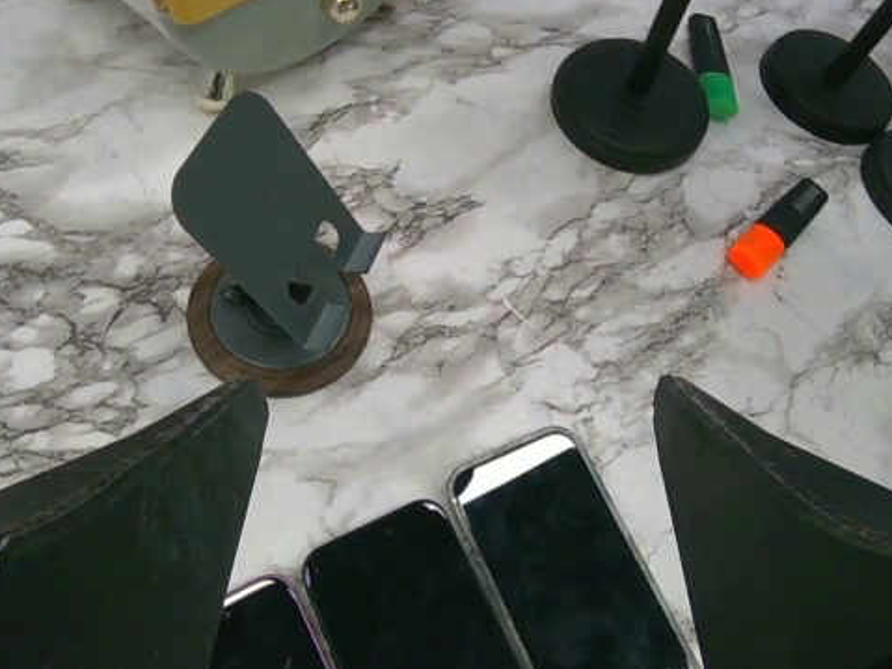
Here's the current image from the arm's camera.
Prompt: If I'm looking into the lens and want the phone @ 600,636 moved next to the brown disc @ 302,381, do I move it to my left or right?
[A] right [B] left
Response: A

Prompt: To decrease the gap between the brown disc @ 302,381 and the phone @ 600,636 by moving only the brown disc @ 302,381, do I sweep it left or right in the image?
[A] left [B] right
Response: B

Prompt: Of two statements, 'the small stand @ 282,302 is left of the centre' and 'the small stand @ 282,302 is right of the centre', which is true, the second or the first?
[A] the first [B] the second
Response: A

